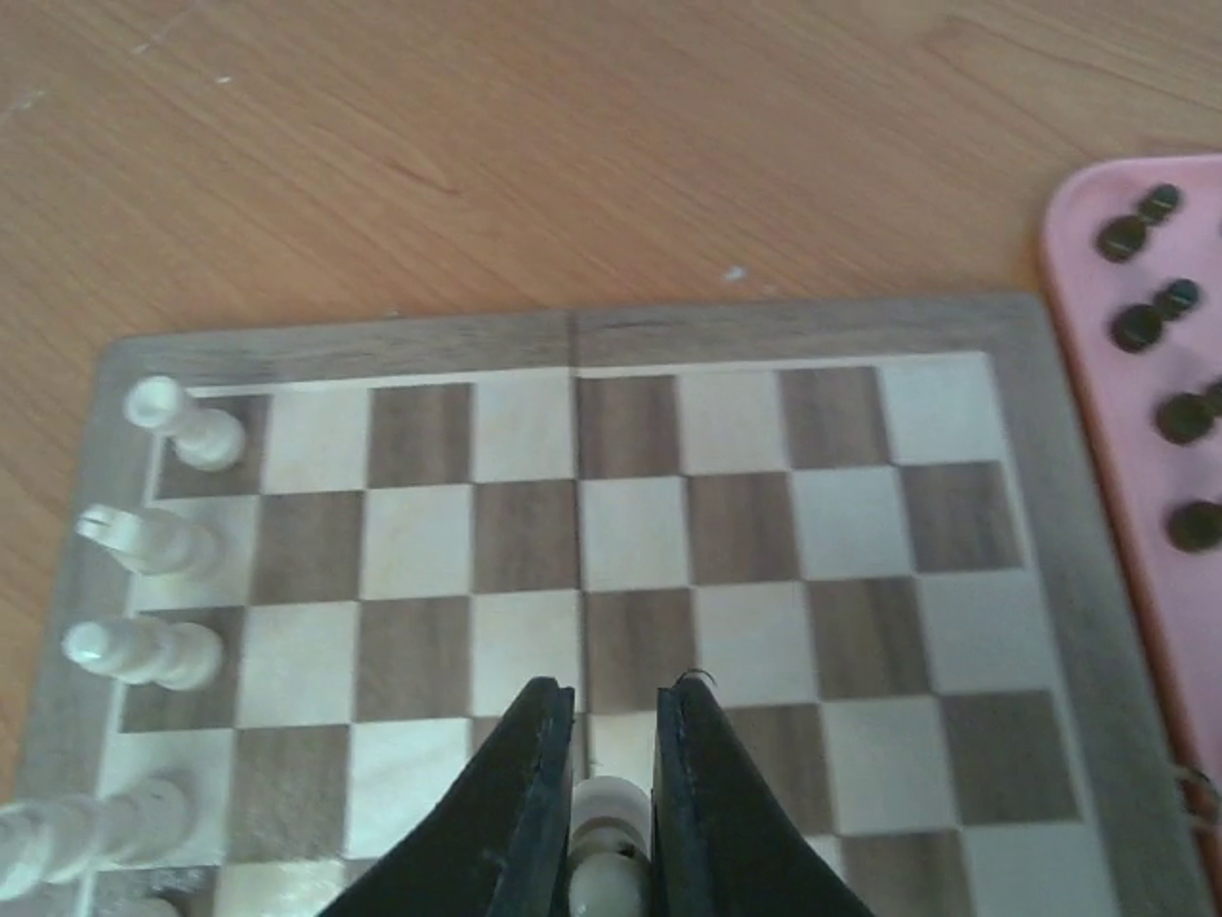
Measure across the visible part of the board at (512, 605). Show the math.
Physical span ≈ 28.5 cm
Endpoints: (58, 605), (1127, 605)
Span in pixels = 1127 − 58 = 1069 px
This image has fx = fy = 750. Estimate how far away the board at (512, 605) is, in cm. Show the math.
Distance = focal length × physical span ÷ span in pixels = 750 × 28.5 ÷ 1069 = 20.0 cm
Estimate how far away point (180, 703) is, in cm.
18.9
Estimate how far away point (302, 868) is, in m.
0.176
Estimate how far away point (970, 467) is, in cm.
20.8
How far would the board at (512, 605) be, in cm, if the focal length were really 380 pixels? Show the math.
Distance = focal length × physical span ÷ span in pixels = 380 × 28.5 ÷ 1069 = 10.1 cm
